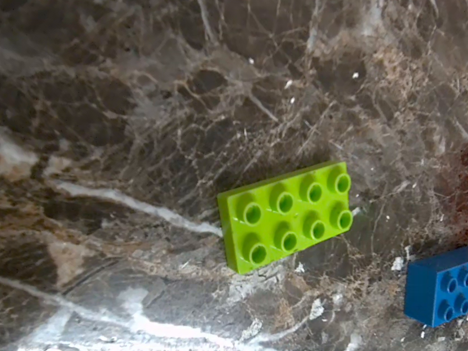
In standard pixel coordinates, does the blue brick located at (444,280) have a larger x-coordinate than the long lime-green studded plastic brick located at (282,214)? yes
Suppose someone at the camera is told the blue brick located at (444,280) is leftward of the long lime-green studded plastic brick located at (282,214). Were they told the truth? no
